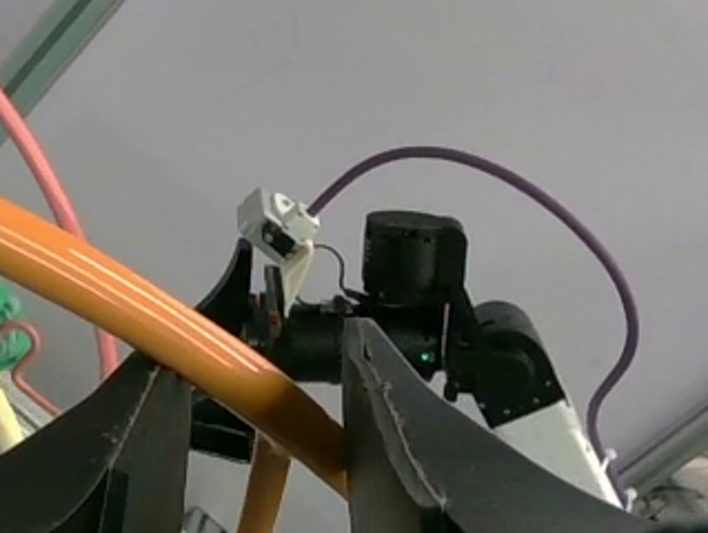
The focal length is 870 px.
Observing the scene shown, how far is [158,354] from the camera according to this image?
11.7 cm

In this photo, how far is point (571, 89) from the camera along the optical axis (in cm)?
87.0

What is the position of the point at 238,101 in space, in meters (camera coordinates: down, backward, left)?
(-0.171, -0.883, 0.120)

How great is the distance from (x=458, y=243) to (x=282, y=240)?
0.121 meters

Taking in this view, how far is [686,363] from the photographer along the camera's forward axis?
0.949 m

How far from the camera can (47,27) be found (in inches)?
27.53

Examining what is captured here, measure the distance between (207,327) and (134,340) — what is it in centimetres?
1.1

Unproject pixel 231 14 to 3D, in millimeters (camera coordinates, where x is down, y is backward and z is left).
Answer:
(-254, -857, 124)

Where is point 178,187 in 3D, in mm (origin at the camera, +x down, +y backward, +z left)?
(-84, -912, 188)

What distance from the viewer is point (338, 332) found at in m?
0.590

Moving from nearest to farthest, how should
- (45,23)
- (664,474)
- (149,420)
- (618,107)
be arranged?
(149,420) < (45,23) < (618,107) < (664,474)

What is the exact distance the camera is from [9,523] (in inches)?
2.57

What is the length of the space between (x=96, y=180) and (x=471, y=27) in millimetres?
421

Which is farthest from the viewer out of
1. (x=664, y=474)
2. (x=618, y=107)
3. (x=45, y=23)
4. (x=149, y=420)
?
(x=664, y=474)

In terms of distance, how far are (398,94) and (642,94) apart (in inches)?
9.25

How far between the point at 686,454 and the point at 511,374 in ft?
1.488

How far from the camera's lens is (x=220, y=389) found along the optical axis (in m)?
0.125

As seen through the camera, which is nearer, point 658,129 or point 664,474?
point 658,129

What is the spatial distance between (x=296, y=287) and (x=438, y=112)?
14.06 inches

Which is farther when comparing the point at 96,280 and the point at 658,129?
the point at 658,129

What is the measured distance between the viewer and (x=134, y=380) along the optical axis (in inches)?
4.38

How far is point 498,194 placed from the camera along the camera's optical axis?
2.965 ft
